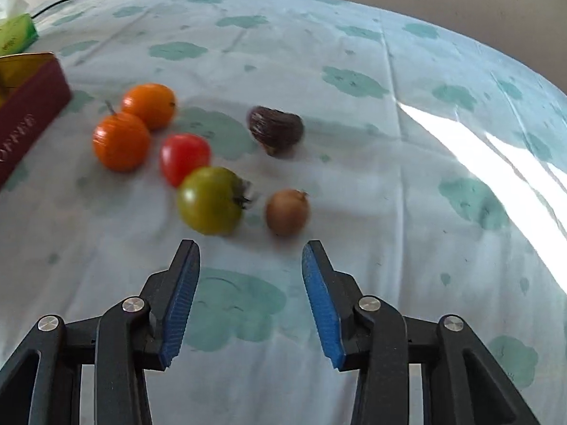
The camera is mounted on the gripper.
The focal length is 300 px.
**Question:** So the gripper opens to 20 millimeters. Is the dark wrinkled fruit at pixel (277, 131) narrow enough for it?
**Answer:** No.

**Question:** Which horizontal direction does the red tomato at pixel (183, 152) take toward the small brown round fruit at pixel (288, 209) in this image, right or left?
**Answer:** Right.

**Question:** Starting from the dark wrinkled fruit at pixel (277, 131), which way in the image do you go to reach the small brown round fruit at pixel (288, 209): up or down?
**Answer:** Down.

**Question:** Which horizontal direction in the frame leads the dark wrinkled fruit at pixel (277, 131) to the red tomato at pixel (183, 152)?
**Answer:** Left.

**Question:** Would the gripper, opening to 50 millimeters, be too small for the small brown round fruit at pixel (288, 209)?
**Answer:** No.

